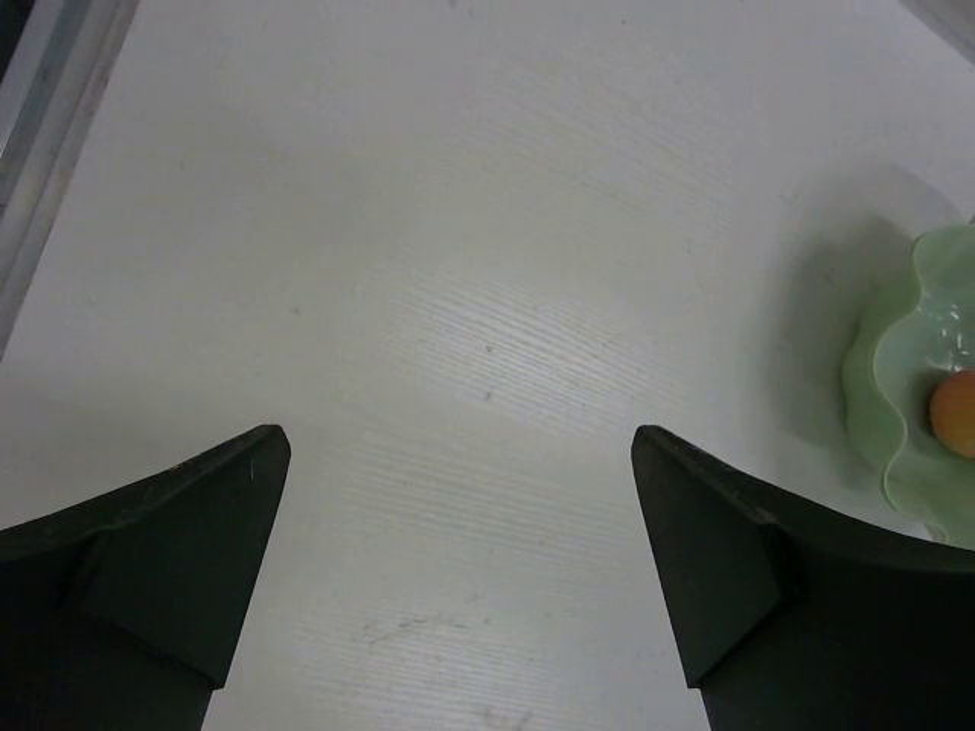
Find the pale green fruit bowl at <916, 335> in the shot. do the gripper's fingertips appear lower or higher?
lower
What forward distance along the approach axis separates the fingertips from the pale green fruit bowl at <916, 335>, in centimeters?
about 20.8 cm
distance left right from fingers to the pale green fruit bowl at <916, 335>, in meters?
right by 0.322 m
